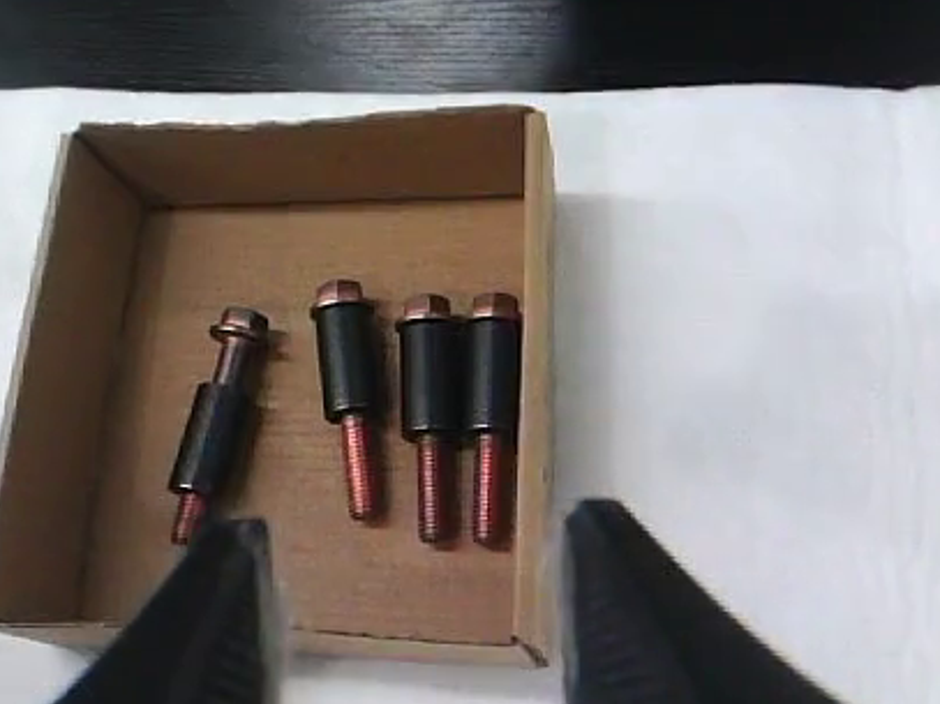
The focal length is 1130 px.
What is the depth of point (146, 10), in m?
0.453
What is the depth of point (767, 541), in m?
0.321
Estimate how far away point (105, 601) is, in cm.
35.6
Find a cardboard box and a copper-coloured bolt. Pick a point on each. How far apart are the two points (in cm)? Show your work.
Cardboard box: pixel (176, 225), depth ≈ 40.7 cm
Copper-coloured bolt: pixel (243, 333), depth ≈ 37.4 cm
Difference in the image plane ≈ 4.8 cm
Depth difference = 40.7 − 37.4 = 3.3 cm
Total distance = √(difference in the image plane² + depth difference²) = √(4.8² + 3.3²) = 5.8 cm
